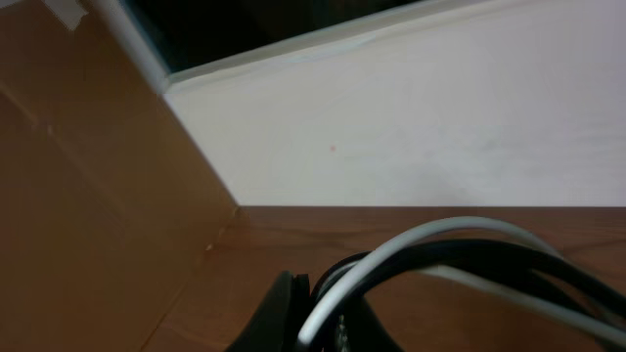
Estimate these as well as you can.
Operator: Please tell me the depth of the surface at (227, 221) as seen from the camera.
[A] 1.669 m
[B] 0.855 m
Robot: [B]
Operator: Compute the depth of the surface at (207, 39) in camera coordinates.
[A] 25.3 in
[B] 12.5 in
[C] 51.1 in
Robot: [A]
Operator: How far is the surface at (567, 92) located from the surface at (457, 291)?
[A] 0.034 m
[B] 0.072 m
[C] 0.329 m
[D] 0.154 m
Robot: [C]
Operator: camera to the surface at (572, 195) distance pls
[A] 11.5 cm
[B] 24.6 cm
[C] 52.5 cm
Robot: [C]
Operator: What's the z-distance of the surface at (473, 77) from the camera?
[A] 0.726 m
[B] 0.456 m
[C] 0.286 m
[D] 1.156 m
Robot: [B]
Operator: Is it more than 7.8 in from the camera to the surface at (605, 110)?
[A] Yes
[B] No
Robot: [A]
